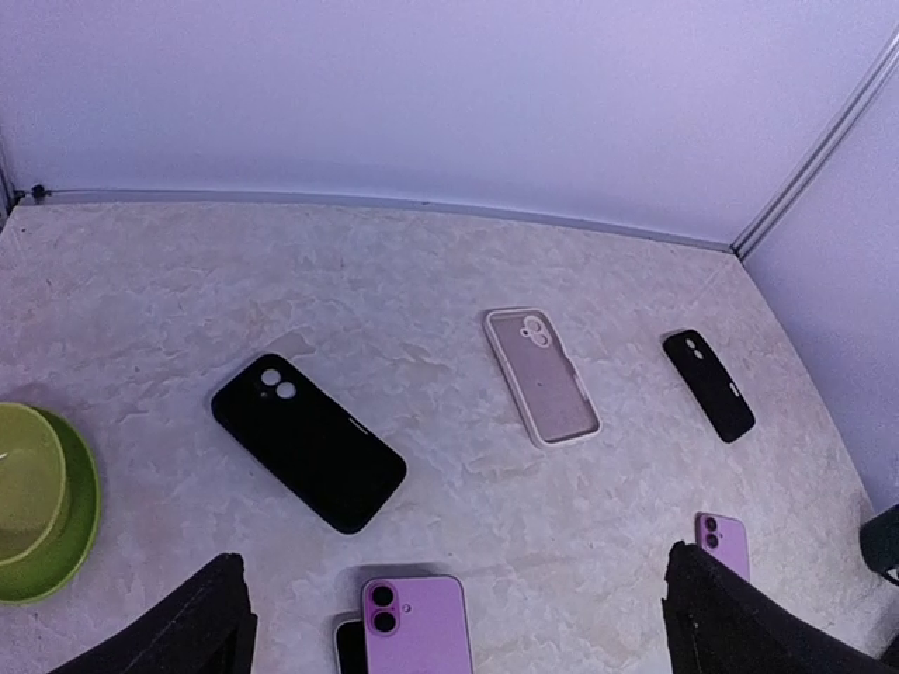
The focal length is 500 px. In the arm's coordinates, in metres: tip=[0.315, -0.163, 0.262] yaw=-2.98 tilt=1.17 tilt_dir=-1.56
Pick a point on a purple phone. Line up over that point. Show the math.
Purple phone: pixel (416, 631)
Where the gripper would land: (334, 644)
Gap right in the picture ≈ 0.053 m
Gap up in the picture ≈ 0.013 m
Picture right, in the arm's axes = (cos(yaw), sin(yaw)) = (cos(-2.98), sin(-2.98)) = (-0.987, -0.161)
Picture up, in the arm's axes = (-sin(yaw), cos(yaw)) = (0.161, -0.987)
Move = gap right × picture right + gap up × picture up = 0.053 × (-0.987, -0.161) + 0.013 × (0.161, -0.987) = (-0.050, -0.021) m
Target = tip + move = (0.315, -0.163) + (-0.050, -0.021) = (0.265, -0.184) m
Distance to move = √((-0.050)² + (-0.021)²) = 0.054 m
Lined up to begin with (within 0.02 m)? 0.054 ≥ 0.02, so no
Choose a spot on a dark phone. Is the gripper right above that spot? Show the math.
Dark phone: pixel (329, 459)
Where the gripper would land: (334, 644)
Gap right in the picture ≈ -0.013 m
Gap up in the picture ≈ 0.137 m
Picture right, in the arm's axes = (cos(yaw), sin(yaw)) = (cos(-2.98), sin(-2.98)) = (-0.987, -0.161)
Picture up, in the arm's axes = (-sin(yaw), cos(yaw)) = (0.161, -0.987)
Move = gap right × picture right + gap up × picture up = -0.013 × (-0.987, -0.161) + 0.137 × (0.161, -0.987) = (0.035, -0.133) m
Target = tip + move = (0.315, -0.163) + (0.035, -0.133) = (0.350, -0.296) m
Distance to move = √(0.035² + (-0.133)²) = 0.138 m
Lined up (within 0.02 m)? 0.138 ≥ 0.02, so no
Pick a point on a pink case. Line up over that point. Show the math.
Pink case: pixel (551, 396)
Where the gripper would land: (334, 644)
Gap right in the picture ≈ 0.183 m
Gap up in the picture ≈ 0.229 m
Picture right, in the arm's axes = (cos(yaw), sin(yaw)) = (cos(-2.98), sin(-2.98)) = (-0.987, -0.161)
Picture up, in the arm's axes = (-sin(yaw), cos(yaw)) = (0.161, -0.987)
Move = gap right × picture right + gap up × picture up = 0.183 × (-0.987, -0.161) + 0.229 × (0.161, -0.987) = (-0.144, -0.255) m
Target = tip + move = (0.315, -0.163) + (-0.144, -0.255) = (0.171, -0.418) m
Distance to move = √((-0.144)² + (-0.255)²) = 0.293 m
Lined up to begin with (within 0.02 m)? 0.293 ≥ 0.02, so no
